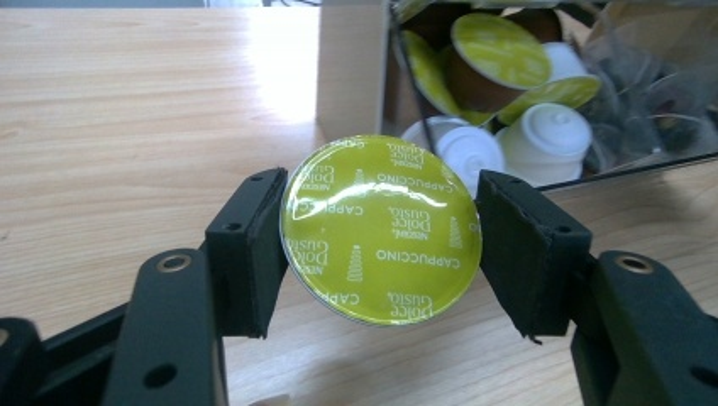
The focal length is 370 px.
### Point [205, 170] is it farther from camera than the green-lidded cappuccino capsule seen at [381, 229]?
yes

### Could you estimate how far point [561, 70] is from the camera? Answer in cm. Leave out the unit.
18.9

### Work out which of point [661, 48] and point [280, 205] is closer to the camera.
point [280, 205]

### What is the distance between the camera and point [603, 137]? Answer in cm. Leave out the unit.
22.0

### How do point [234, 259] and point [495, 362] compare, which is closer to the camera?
point [234, 259]

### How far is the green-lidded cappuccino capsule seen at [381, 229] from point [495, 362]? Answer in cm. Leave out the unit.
13.6

